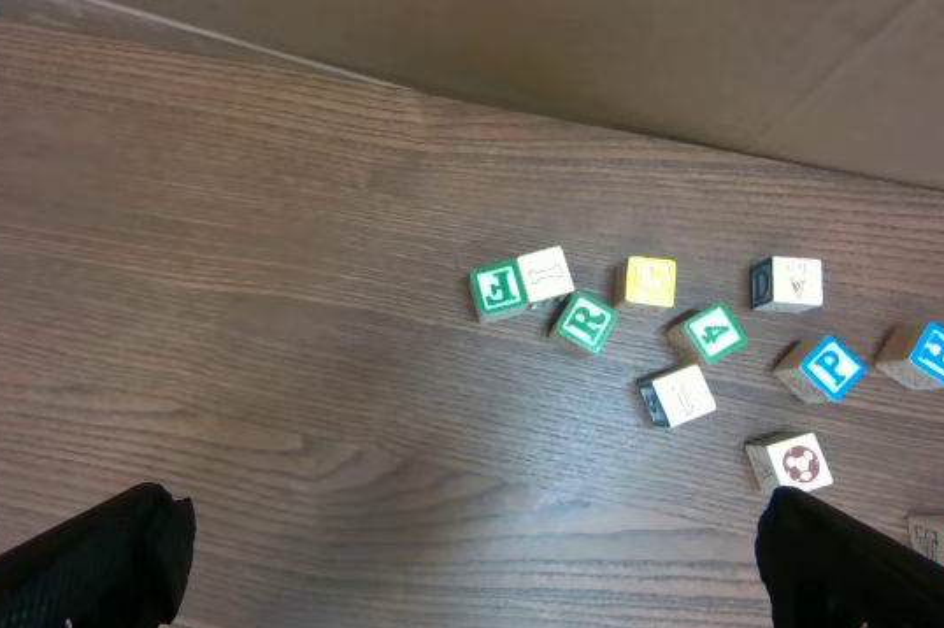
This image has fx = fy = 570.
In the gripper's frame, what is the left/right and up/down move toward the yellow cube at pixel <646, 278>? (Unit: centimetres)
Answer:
Move 12.0cm right and 6.2cm down.
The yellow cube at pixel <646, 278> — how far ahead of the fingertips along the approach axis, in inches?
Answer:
10.2in in the pointing direction.
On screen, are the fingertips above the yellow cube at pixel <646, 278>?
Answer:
No.
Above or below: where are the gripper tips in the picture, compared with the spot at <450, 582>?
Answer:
The gripper tips appear above the spot at <450, 582> in the picture.
